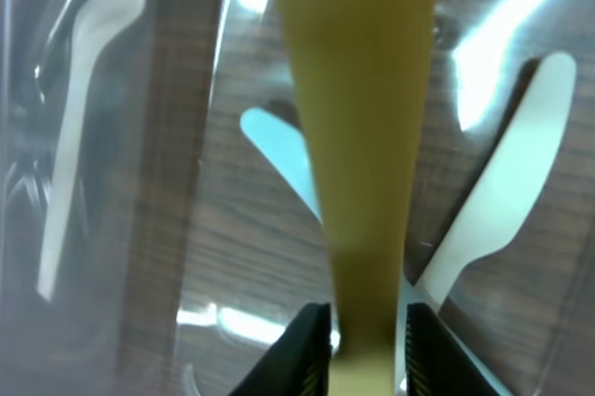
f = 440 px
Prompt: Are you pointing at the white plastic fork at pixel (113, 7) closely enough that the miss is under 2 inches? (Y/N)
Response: N

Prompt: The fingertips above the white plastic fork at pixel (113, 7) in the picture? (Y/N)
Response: N

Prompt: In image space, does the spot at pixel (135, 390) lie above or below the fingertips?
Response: below

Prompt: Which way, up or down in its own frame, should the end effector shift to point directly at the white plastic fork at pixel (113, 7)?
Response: up

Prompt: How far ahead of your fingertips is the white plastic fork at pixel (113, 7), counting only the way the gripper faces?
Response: 0.106 metres

